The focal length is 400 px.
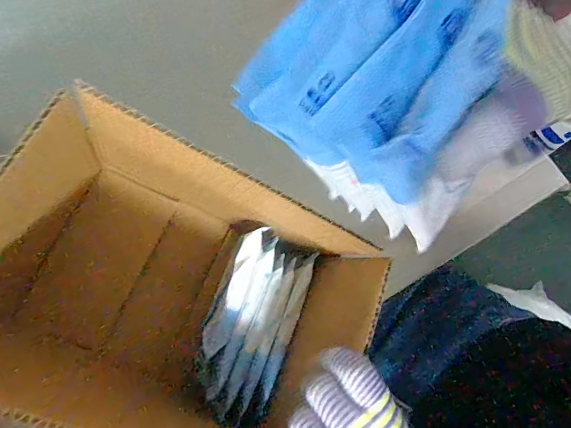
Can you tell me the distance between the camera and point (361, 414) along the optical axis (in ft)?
0.773

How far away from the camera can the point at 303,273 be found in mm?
362

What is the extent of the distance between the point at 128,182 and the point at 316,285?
8.27 inches

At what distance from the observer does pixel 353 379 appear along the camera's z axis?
0.244m

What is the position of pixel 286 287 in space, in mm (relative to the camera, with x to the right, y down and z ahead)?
(2, 63, 356)

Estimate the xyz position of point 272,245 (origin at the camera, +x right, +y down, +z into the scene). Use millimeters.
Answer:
(-11, 27, 356)

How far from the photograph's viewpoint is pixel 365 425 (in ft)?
0.764

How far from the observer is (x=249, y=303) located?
13.44 inches

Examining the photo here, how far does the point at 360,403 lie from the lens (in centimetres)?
23.8

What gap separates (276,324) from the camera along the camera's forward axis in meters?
0.350

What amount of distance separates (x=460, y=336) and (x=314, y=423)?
0.273 m

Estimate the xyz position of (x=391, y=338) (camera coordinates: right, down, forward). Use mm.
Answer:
(123, 144, 474)

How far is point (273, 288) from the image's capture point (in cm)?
35.1

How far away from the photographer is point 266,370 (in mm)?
343

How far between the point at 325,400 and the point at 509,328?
279 mm

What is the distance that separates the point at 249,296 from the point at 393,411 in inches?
5.79
